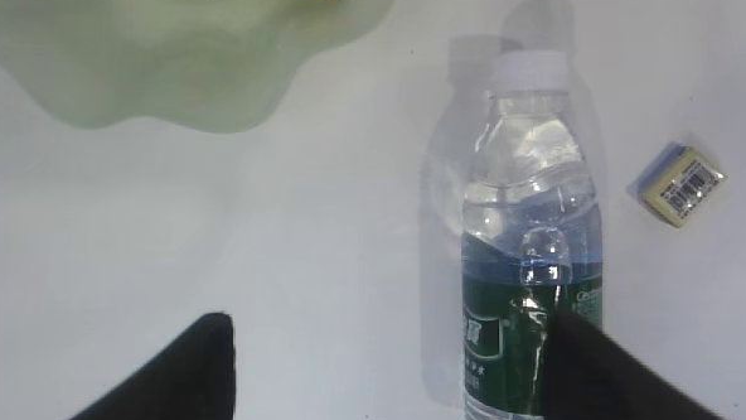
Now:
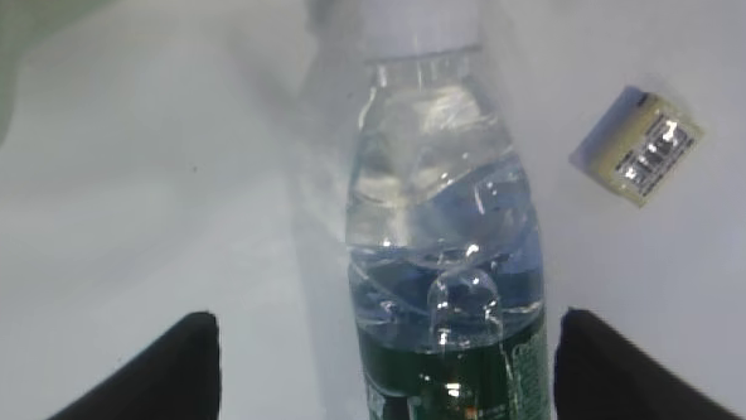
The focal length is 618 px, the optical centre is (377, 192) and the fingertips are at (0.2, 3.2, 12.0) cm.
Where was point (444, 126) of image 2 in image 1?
[540, 139]
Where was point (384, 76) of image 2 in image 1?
[503, 104]
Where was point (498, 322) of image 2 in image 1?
[569, 267]
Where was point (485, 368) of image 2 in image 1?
[557, 300]
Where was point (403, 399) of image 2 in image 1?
[496, 321]
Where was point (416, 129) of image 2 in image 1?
[521, 138]
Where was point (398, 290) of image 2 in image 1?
[498, 240]
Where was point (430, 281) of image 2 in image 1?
[522, 234]
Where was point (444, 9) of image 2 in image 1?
[545, 64]
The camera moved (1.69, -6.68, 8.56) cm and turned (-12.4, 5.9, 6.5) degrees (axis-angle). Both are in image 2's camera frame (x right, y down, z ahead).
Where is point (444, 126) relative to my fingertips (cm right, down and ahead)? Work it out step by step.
Match in image 1: (540, 139)
Lens distortion: small
With the camera's turn undone = (540, 139) rotated by (12.4, -5.9, -6.5) degrees = (464, -13)
Disparity in y = -13 − 126 = -139 px
Pixels from centre = -13 − 192 = -205 px
Depth = (focal length × move down − pixels from centre × move ahead) ÷ disparity = (618 × (-6.68) − (-205) × 8.56) ÷ (-139) = (-4128.24 − (-1754.8)) ÷ (-139) = -2373.44 ÷ (-139) = 17.1 cm
Right of the camera = (x − centre x) × depth ÷ focal length = (444 − 377) × 17.1 ÷ 618 = 1.9 cm
Down from the camera = (y − centre y) × depth ÷ focal length = (126 − 192) × 17.1 ÷ 618 = -1.8 cm
From the fingertips = (right, down, depth) − fingertips = (1.9, -1.8, 17.1) − (0.2, 3.2, 12.0) = (1.7, -5.0, 5.1) cm
Between the fingers? no
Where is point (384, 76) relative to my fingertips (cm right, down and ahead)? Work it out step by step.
Match in image 1: (503, 104)
Lens distortion: small
With the camera's turn undone = (503, 104) rotated by (12.4, -5.9, -6.5) degrees = (424, -47)
Disparity in y = -47 − 76 = -123 px
Pixels from centre = -47 − 192 = -239 px
Depth = (focal length × move down − pixels from centre × move ahead) ÷ disparity = (618 × (-6.68) − (-239) × 8.56) ÷ (-123) = (-4128.24 − (-2045.84)) ÷ (-123) = -2082.4 ÷ (-123) = 16.9 cm
Right of the camera = (x − centre x) × depth ÷ focal length = (384 − 377) × 16.9 ÷ 618 = 0.2 cm
Down from the camera = (y − centre y) × depth ÷ focal length = (76 − 192) × 16.9 ÷ 618 = -3.2 cm
From the fingertips = (right, down, depth) − fingertips = (0.2, -3.2, 16.9) − (0.2, 3.2, 12.0) = (0.0, -6.4, 4.9) cm
Between the fingers? no
